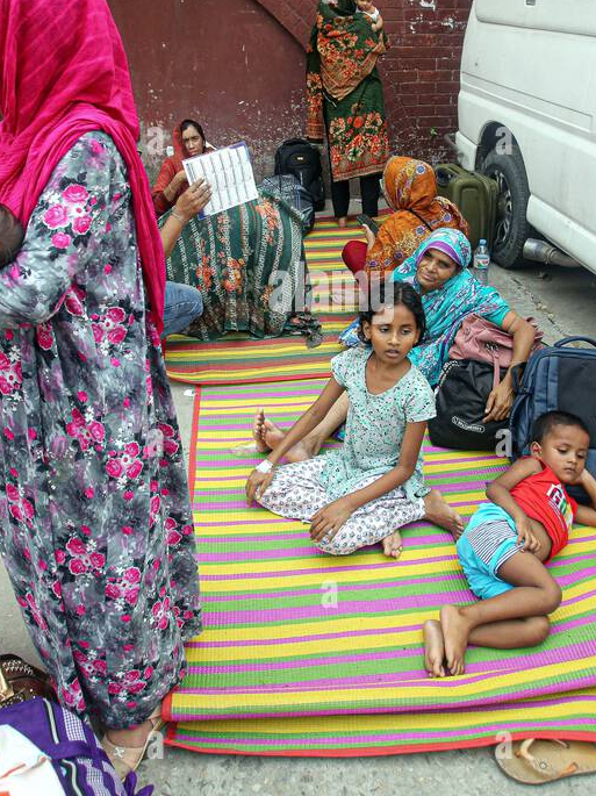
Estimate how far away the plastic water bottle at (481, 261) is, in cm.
442.0
